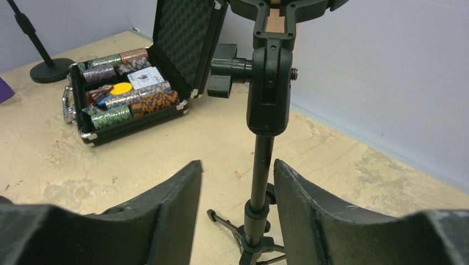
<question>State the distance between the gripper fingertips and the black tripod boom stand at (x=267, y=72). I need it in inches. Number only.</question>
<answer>2.9</answer>
